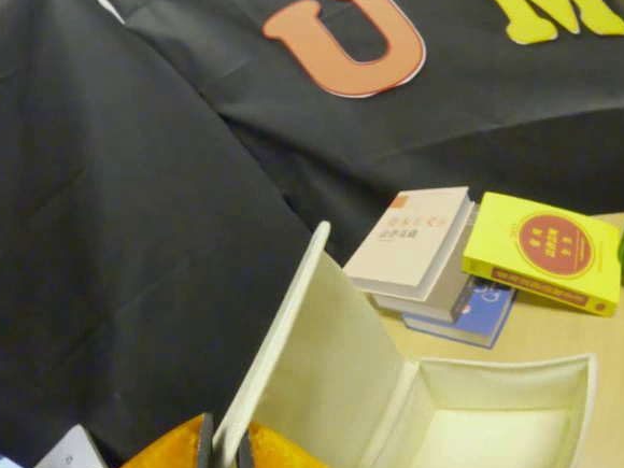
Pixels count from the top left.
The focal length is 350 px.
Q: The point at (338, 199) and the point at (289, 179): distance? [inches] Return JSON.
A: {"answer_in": 5.8}
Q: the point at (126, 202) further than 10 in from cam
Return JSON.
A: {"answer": true}
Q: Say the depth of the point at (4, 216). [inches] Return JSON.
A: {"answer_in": 20.7}
